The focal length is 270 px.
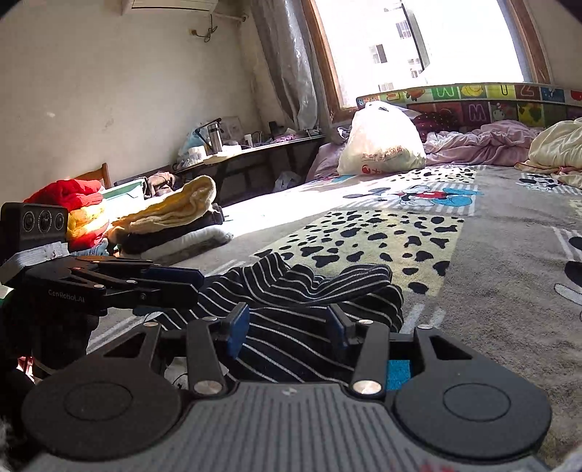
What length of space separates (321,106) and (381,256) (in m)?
1.764

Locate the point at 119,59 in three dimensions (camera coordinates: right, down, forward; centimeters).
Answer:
(-117.8, -130.7, 127.9)

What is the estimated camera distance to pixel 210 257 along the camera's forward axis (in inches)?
19.51

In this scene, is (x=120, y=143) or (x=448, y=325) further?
(x=120, y=143)

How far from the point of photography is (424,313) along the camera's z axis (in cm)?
22.5

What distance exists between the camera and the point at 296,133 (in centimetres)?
180.5

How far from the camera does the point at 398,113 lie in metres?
1.022

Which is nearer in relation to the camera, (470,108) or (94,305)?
(94,305)

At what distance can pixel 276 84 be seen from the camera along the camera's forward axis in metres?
1.839

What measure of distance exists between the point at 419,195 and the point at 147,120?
69.40 inches

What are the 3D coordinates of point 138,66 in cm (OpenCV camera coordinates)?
(-106.5, -128.2, 139.7)

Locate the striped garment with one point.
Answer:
(309, 294)

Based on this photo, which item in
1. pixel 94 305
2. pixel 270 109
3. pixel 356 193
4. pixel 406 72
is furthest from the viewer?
pixel 270 109

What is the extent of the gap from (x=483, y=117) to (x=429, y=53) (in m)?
0.536

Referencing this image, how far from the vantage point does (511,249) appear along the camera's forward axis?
27.4 cm

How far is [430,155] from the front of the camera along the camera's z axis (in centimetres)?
102.2

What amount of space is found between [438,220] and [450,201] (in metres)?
0.129

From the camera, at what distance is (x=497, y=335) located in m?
0.168
